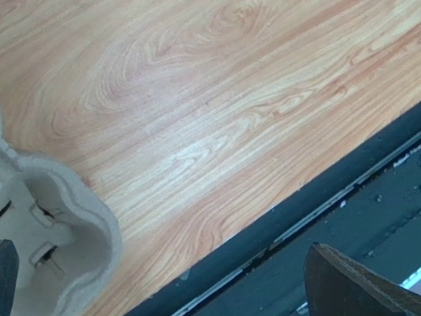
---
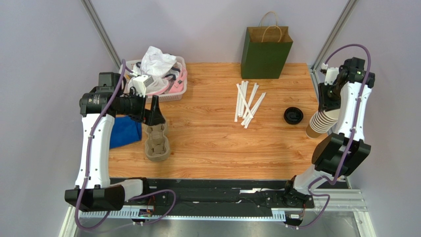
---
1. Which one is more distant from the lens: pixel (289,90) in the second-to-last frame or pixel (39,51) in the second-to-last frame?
Pixel (289,90) in the second-to-last frame.
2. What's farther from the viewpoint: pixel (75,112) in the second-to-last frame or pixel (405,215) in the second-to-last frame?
Pixel (405,215) in the second-to-last frame.
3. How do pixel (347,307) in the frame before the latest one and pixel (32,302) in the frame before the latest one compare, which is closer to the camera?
Pixel (347,307) in the frame before the latest one.
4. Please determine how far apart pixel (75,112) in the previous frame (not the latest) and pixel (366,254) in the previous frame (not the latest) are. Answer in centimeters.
31.9 cm.
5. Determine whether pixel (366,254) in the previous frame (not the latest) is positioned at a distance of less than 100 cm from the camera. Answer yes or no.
Yes.
